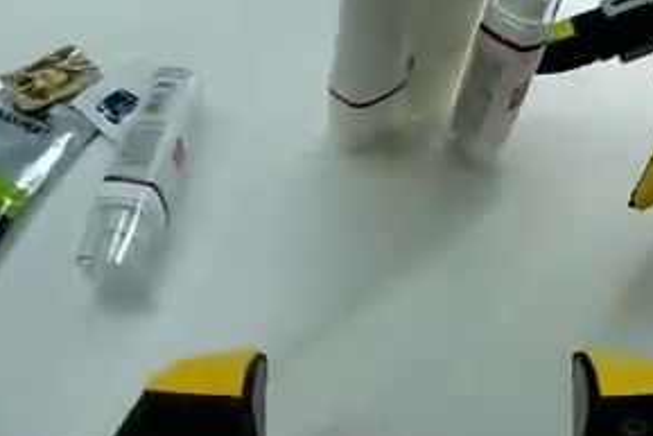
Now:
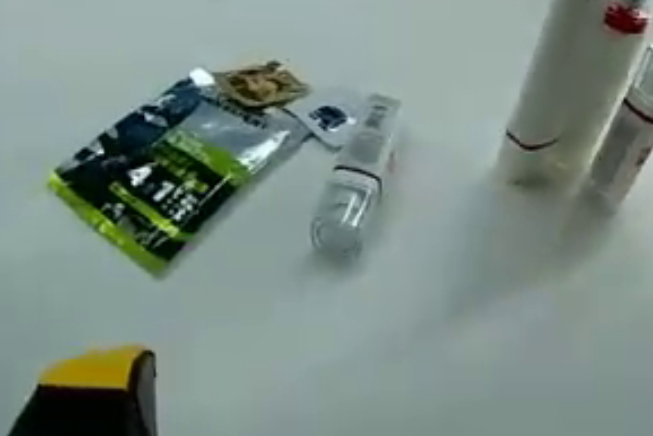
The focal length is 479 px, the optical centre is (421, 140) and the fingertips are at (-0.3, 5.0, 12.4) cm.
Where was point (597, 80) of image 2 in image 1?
[440, 2]
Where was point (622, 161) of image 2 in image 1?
[489, 106]
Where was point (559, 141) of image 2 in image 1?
[402, 89]
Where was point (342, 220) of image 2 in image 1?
[109, 251]
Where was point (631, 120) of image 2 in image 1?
[493, 51]
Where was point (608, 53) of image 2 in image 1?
out of view
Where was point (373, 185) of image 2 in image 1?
[147, 196]
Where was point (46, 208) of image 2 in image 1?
out of view
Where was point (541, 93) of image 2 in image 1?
[361, 30]
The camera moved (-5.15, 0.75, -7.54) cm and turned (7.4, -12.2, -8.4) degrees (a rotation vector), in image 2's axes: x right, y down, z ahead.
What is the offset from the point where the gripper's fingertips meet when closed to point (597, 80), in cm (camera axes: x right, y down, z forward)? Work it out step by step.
Same point in image 1: (440, 2)
Lens distortion: too large to triangulate
Estimated depth: about 30.8 cm
Right of the camera: about 12.0 cm
Down from the camera: about -4.1 cm
Offset = (right, down, depth) - fingertips = (12.0, -4.1, 30.8) - (-0.3, 5.0, 12.4) = (12.3, -9.1, 18.4) cm
Between the fingers? no
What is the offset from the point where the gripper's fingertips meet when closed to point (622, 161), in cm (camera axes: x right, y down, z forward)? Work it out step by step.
Same point in image 1: (489, 106)
Lens distortion: too large to triangulate
Estimated depth: about 30.0 cm
Right of the camera: about 13.5 cm
Down from the camera: about 1.4 cm
Offset = (right, down, depth) - fingertips = (13.5, 1.4, 30.0) - (-0.3, 5.0, 12.4) = (13.8, -3.6, 17.6) cm
Between the fingers? no
